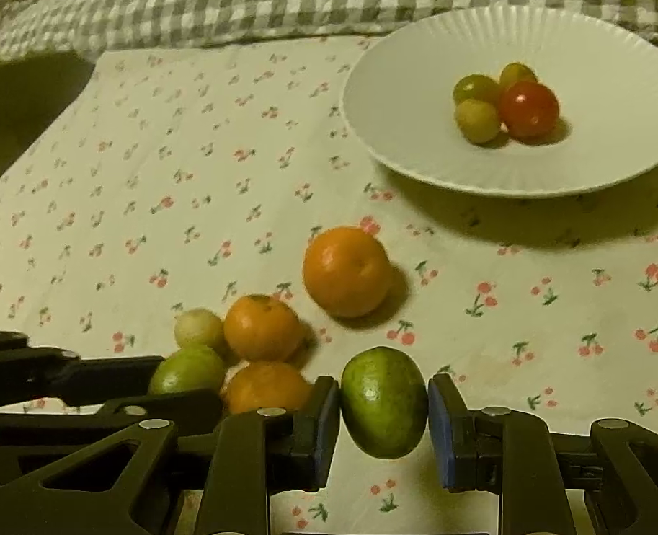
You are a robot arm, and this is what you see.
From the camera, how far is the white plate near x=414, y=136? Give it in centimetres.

Around 30.4 centimetres.

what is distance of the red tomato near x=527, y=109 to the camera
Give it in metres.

Around 0.288 metres.

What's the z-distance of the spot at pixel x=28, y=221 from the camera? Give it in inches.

Around 15.4 inches.

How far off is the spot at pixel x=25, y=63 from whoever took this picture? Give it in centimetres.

Around 64.2 centimetres.

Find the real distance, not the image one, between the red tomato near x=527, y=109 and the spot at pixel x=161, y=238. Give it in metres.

Around 0.239 metres.

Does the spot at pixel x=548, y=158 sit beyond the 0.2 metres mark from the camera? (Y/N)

Y.

